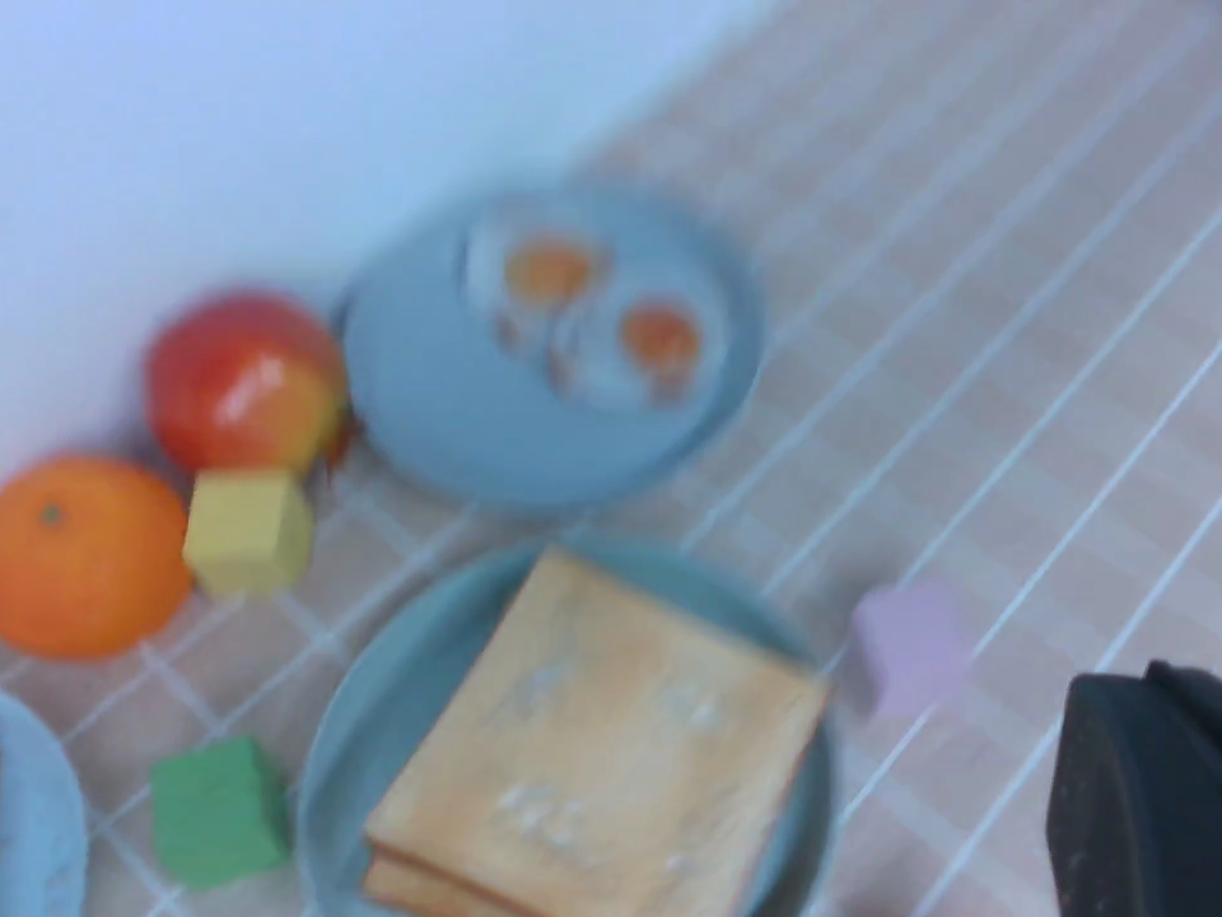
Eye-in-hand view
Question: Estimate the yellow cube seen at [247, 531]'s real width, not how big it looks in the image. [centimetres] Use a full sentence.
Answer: The yellow cube seen at [247, 531] is approximately 5.1cm in width.

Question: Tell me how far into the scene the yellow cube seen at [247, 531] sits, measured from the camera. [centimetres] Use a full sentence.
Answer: The yellow cube seen at [247, 531] appears at a camera distance of 43.6cm.

